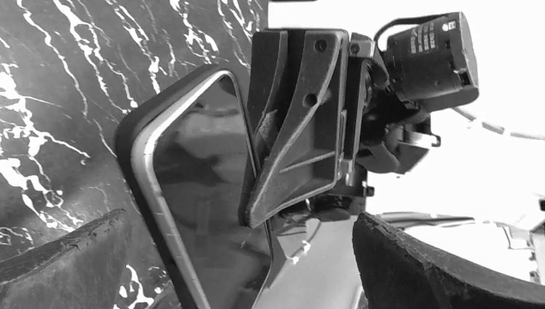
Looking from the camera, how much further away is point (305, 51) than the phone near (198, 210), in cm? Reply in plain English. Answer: Point (305, 51) sits deeper in the scene than the phone near (198, 210), by 6 cm.
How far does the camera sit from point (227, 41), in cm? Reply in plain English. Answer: The distance between the lens and point (227, 41) is 54 cm.
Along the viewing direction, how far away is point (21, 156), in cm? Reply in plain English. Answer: The camera is separated from point (21, 156) by 29 cm.
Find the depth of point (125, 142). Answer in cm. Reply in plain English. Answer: The camera is separated from point (125, 142) by 13 cm.
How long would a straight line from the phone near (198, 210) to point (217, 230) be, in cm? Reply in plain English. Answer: As the crow flies, the phone near (198, 210) to point (217, 230) is 2 cm.
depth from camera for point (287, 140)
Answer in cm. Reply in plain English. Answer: Point (287, 140) has a depth from the camera of 21 cm.
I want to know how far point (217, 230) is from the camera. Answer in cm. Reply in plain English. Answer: The distance between the lens and point (217, 230) is 18 cm.
